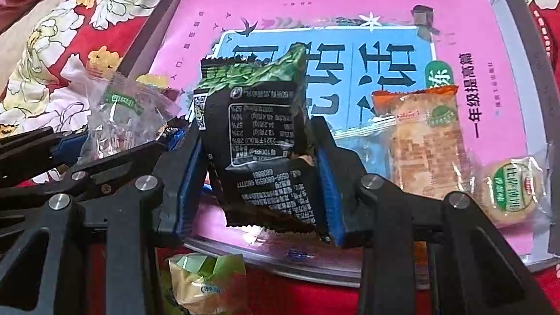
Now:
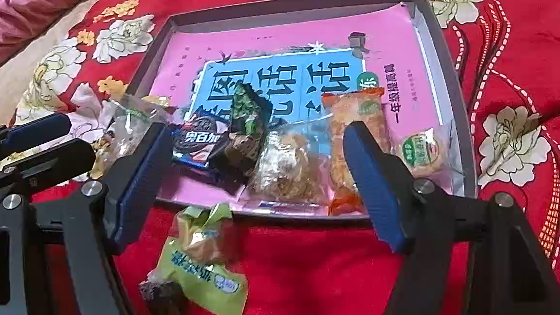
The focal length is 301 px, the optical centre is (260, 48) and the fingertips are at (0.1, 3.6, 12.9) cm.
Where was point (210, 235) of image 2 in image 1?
[213, 291]
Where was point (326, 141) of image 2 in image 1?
[384, 161]
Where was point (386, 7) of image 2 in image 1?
out of view
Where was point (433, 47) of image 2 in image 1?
[517, 35]
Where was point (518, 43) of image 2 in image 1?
out of view
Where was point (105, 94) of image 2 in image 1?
[96, 70]
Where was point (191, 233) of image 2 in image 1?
[188, 284]
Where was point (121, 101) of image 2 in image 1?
[109, 82]
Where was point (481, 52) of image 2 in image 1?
out of view
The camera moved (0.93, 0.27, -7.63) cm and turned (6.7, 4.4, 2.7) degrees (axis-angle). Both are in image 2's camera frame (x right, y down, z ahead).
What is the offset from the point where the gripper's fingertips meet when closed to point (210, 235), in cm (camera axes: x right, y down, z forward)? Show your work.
Match in image 1: (213, 291)
Lens distortion: too large to triangulate
Depth ≈ 16.1 cm
Right of the camera ≈ -3.1 cm
Down from the camera ≈ 11.8 cm
Offset = (right, down, depth) - fingertips = (-3.1, 11.8, 16.1) - (0.1, 3.6, 12.9) = (-3.2, 8.2, 3.2) cm
Between the fingers? no
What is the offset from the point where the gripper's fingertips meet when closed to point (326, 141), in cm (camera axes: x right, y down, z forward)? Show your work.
Match in image 1: (384, 161)
Lens distortion: too large to triangulate
Depth ≈ 19.7 cm
Right of the camera ≈ 4.6 cm
Down from the camera ≈ 6.4 cm
Offset = (right, down, depth) - fingertips = (4.6, 6.4, 19.7) - (0.1, 3.6, 12.9) = (4.5, 2.8, 6.8) cm
Between the fingers? no
